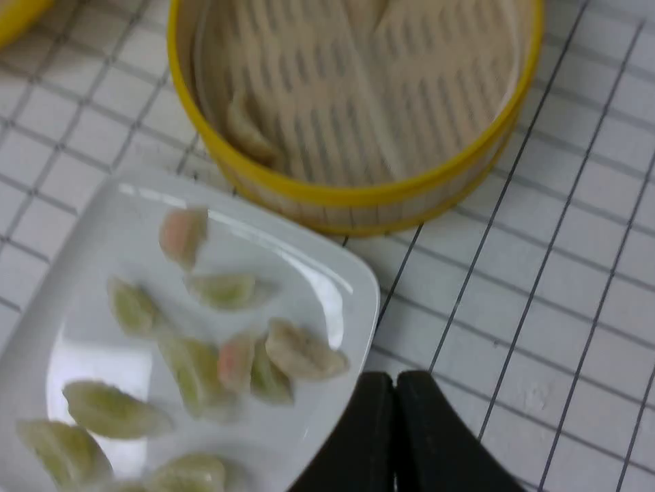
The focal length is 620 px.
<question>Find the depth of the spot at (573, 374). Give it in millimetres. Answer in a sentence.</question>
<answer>I'd estimate 425 mm.</answer>
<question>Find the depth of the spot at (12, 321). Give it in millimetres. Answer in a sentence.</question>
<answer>I'd estimate 450 mm.</answer>
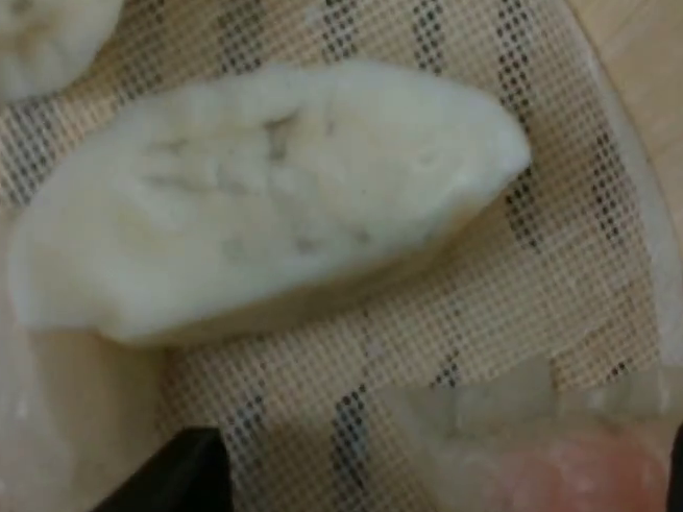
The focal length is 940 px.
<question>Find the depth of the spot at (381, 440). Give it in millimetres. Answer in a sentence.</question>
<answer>I'd estimate 130 mm.</answer>
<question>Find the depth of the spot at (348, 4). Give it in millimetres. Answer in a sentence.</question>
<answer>I'd estimate 132 mm.</answer>
